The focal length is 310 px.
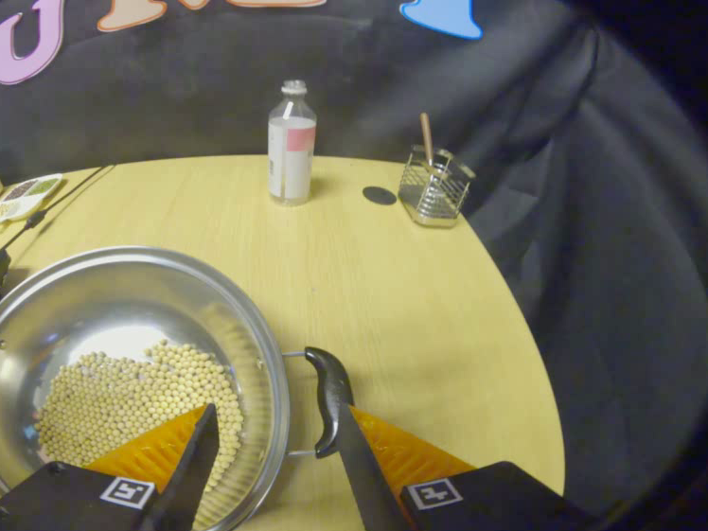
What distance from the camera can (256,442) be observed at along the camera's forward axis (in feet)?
0.51

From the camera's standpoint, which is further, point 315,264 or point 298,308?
point 315,264

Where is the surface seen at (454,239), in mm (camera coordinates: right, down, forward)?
(150, -43, 431)

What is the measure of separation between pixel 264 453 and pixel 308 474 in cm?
7.1

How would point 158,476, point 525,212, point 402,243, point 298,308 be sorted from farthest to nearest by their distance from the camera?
point 525,212 → point 402,243 → point 298,308 → point 158,476

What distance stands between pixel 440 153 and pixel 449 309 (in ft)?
0.88

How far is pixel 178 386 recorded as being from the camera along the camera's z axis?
19.6 cm

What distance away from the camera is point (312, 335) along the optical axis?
267 millimetres

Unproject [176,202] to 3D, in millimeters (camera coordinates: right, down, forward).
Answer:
(-247, -109, 374)

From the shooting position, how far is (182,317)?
8.62 inches

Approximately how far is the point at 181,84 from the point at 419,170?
1.335ft

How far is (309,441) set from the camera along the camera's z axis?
0.19 meters

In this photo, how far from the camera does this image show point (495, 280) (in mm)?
387

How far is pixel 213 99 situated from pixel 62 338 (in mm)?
455

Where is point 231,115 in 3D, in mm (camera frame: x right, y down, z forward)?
(-190, -297, 433)

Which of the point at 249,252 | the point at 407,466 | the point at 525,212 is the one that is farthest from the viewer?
the point at 525,212

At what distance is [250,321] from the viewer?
0.606 ft

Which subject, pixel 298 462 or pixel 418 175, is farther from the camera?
pixel 418 175

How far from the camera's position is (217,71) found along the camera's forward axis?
0.35m

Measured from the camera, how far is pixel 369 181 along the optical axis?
508 mm

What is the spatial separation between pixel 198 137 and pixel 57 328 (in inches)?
17.20

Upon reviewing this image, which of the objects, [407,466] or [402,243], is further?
[402,243]

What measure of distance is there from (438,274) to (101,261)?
35.6 centimetres
